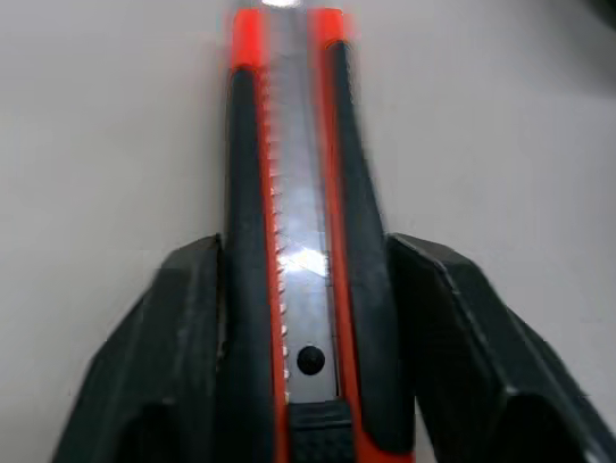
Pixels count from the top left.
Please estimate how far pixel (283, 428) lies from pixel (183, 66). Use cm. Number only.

8.6

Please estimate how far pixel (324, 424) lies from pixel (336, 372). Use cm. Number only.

0.9

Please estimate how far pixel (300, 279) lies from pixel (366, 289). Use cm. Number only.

1.2

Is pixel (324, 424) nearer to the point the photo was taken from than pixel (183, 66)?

Yep

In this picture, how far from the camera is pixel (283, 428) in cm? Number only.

7.1

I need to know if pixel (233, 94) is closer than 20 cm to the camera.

Yep

